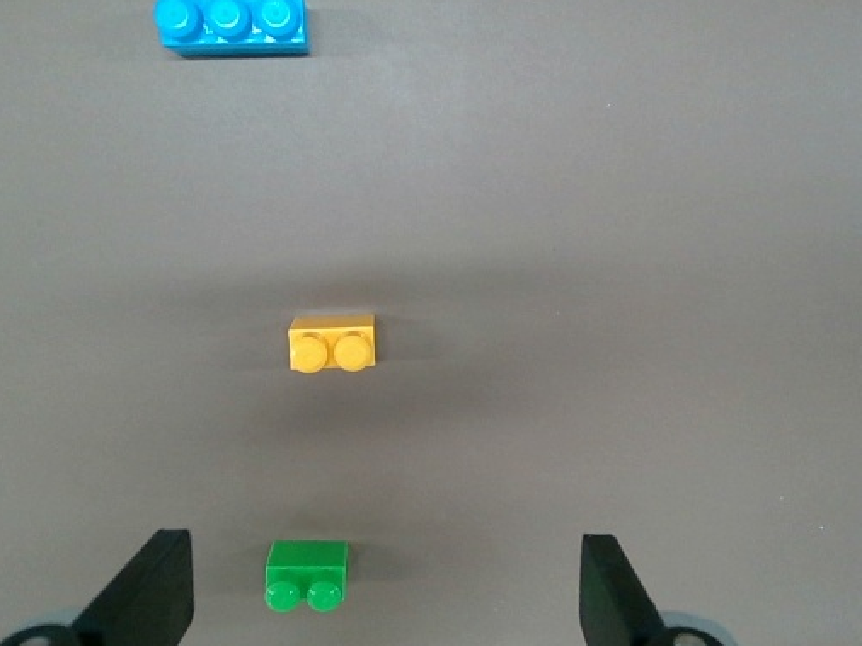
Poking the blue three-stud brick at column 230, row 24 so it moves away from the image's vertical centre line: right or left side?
Right

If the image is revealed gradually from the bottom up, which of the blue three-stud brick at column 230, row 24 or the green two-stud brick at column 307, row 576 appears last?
The blue three-stud brick

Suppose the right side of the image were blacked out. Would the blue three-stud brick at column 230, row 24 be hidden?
No

